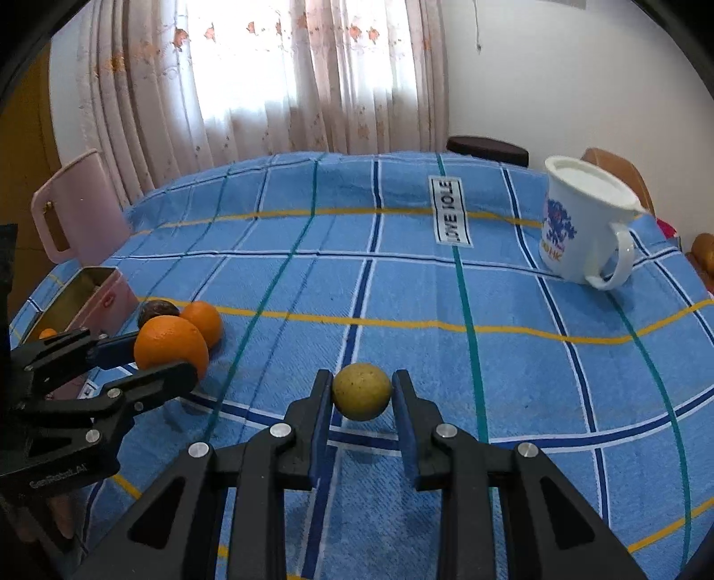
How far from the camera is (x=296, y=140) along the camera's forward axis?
3.850ft

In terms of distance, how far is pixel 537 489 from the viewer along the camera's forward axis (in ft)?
0.155

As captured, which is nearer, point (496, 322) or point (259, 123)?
point (496, 322)

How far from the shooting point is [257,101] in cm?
91.0

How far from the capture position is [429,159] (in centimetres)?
28.4

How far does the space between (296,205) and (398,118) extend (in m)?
1.781

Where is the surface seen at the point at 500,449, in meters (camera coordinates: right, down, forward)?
(0.043, 0.044, 0.068)

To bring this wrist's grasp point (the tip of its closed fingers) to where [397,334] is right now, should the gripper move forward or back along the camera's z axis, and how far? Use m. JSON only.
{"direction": "forward", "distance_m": 0.042}

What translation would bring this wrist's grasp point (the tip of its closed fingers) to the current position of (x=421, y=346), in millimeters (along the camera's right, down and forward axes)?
(36, -13, 33)

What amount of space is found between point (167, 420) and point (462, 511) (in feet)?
0.571

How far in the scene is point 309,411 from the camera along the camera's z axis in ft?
0.289

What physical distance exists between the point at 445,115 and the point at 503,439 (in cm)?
242.1

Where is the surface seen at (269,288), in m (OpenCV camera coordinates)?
(-0.074, -0.016, 0.218)

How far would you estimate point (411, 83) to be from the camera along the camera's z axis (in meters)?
1.422

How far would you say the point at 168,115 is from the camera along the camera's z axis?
660mm

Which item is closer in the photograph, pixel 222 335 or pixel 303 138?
pixel 222 335

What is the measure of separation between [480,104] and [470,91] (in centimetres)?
13.9

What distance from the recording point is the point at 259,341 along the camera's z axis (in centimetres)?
17.8

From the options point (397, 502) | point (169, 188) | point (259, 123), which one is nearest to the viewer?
point (397, 502)

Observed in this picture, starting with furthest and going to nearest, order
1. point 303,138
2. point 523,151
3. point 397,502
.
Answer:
point 523,151
point 303,138
point 397,502

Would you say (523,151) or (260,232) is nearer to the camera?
(260,232)

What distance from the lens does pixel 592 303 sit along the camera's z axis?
174 mm

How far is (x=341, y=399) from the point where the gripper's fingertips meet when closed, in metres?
0.026

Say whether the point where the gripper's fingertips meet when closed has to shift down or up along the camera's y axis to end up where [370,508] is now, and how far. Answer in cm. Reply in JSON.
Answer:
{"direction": "down", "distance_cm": 5.3}

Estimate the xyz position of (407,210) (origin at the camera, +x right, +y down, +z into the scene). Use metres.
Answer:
(0.051, -0.104, 0.280)

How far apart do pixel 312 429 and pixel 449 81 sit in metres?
2.587

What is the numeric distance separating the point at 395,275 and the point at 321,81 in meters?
1.368
